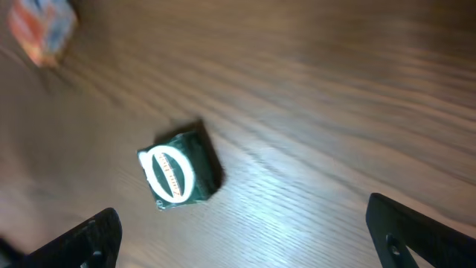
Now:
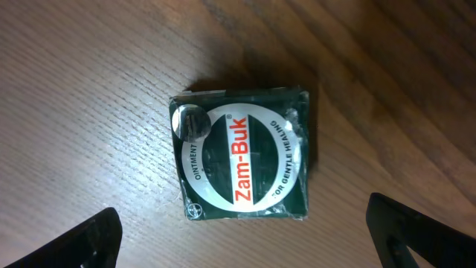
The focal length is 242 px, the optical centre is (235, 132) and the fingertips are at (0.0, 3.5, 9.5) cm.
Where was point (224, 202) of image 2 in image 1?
[170, 198]
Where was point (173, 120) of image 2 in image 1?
[138, 159]
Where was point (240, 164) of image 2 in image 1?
[169, 176]
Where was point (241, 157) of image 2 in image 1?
[168, 172]
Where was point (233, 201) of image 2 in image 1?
[173, 196]
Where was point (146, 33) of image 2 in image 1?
[133, 124]
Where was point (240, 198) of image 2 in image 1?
[175, 194]
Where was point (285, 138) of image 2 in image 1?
[181, 159]
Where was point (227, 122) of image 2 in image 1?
[158, 157]
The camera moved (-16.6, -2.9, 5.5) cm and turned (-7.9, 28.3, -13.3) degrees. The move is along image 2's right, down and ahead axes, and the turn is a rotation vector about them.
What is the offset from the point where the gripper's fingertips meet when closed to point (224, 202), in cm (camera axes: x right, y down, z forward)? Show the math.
Same point in image 1: (170, 198)
Lens distortion: small
Corrected for the turn = (170, 198) rotated by (7.9, -28.3, 13.3) degrees = (-3, 140)
Shift in x = -3 - 224 = -227 px
Pixels from centre = -3 - 235 = -238 px
Depth = (focal length * move right - pixels from centre * move ahead) / shift = (242 * (-16.6) - (-238) * 5.5) / (-227) = (-4017.2 - (-1309)) / (-227) = -2708.2 / (-227) = 11.9 cm
Right of the camera = (x - centre x) * depth / focal length = (224 - 235) * 11.9 / 242 = -0.5 cm
Down from the camera = (y - centre y) * depth / focal length = (202 - 132) * 11.9 / 242 = 3.4 cm
From the fingertips = (right, down, depth) - fingertips = (-0.5, 3.4, 11.9) - (0.0, 3.5, 9.5) = (-0.5, -0.1, 2.4) cm
Between the fingers? no
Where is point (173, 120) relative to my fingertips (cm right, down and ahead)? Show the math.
Same point in image 1: (138, 159)
Lens distortion: small
Corrected for the turn = (138, 159) rotated by (7.9, -28.3, 13.3) degrees = (-55, 78)
Shift in x = -55 - 173 = -228 px
Pixels from centre = -55 - 235 = -290 px
Depth = (focal length * move right - pixels from centre * move ahead) / shift = (242 * (-16.6) - (-290) * 5.5) / (-228) = (-4017.2 - (-1595)) / (-228) = -2422.2 / (-228) = 10.6 cm
Right of the camera = (x - centre x) * depth / focal length = (173 - 235) * 10.6 / 242 = -2.7 cm
Down from the camera = (y - centre y) * depth / focal length = (120 - 132) * 10.6 / 242 = -0.5 cm
From the fingertips = (right, down, depth) - fingertips = (-2.7, -0.5, 10.6) - (0.0, 3.5, 9.5) = (-2.7, -4.0, 1.1) cm
Between the fingers? no
